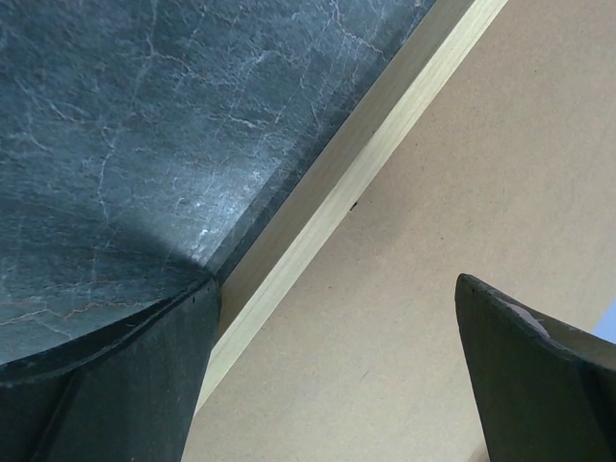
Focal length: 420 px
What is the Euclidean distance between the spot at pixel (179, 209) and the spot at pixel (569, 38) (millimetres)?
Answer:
201 mm
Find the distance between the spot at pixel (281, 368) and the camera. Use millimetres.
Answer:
180 mm
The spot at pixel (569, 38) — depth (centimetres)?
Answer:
19.5 cm
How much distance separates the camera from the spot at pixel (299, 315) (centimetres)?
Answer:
17.2 cm
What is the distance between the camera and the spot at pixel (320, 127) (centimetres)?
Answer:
14.6 cm
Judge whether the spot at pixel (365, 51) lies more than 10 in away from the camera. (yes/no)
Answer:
no
